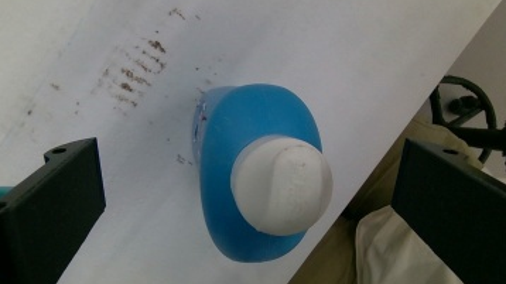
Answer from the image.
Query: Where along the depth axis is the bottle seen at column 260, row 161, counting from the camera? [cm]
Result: Close to 9.7 cm.
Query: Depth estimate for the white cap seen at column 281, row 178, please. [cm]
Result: The depth is 9.2 cm.
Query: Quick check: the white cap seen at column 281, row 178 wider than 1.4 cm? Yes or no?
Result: yes
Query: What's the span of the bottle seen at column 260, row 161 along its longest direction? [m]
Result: About 0.073 m.
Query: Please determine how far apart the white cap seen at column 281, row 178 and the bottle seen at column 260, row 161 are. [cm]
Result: I'd say 0.9 cm.
